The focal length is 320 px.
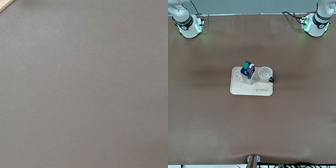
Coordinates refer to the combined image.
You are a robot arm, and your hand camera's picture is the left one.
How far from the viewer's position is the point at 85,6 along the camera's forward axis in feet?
1.98

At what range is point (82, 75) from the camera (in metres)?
0.61

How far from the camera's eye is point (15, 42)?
62.0 centimetres

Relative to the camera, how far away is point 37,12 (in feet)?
2.01

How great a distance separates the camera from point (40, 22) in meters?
0.61

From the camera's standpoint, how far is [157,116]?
60.6 centimetres

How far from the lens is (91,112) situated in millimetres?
617

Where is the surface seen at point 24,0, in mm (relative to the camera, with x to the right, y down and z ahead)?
(-111, -154, 613)

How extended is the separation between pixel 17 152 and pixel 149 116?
0.899 feet

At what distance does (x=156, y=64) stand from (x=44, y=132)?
0.26m

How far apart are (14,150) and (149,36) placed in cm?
34.7

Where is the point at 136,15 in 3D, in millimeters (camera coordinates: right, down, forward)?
(98, -127, 597)

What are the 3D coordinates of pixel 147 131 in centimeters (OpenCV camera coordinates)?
(12.4, 9.4, 61.0)

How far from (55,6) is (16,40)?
98mm

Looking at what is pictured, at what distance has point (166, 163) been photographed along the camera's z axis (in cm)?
61.1

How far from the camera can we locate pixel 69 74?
0.62 m
